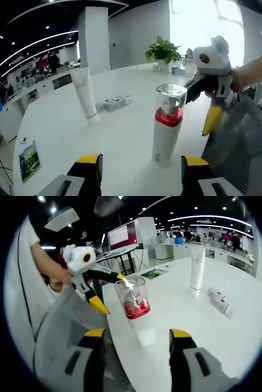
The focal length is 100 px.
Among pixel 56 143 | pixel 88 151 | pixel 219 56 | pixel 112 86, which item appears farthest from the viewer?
pixel 112 86

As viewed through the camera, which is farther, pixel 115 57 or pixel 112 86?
pixel 115 57

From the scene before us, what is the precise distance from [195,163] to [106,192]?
0.182 metres

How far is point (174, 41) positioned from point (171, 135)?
2.554 meters

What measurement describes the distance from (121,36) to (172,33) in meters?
1.714

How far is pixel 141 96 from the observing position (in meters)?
0.513

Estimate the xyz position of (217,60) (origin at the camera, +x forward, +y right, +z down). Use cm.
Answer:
(13.4, 15.5, -7.5)

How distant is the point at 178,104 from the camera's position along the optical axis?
0.126m

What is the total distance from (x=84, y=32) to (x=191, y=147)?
2.986 m

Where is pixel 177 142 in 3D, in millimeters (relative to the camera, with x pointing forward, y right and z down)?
(239, 124, 119)

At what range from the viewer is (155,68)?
1.029m

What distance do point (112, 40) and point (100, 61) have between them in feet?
4.096

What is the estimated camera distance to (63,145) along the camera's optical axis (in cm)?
25.2

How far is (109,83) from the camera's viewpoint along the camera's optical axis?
0.768 metres

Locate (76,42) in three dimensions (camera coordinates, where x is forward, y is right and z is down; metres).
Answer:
(4.388, -2.932, -2.977)

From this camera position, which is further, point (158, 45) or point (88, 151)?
point (158, 45)

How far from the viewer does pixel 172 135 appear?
0.147m

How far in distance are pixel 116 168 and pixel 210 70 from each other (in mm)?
294

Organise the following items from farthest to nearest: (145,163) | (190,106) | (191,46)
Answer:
(191,46), (190,106), (145,163)

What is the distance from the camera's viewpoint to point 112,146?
0.825 ft

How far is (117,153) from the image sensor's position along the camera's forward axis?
9.15 inches

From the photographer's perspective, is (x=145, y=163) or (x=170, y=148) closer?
(x=170, y=148)

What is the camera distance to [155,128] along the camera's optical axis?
0.512ft
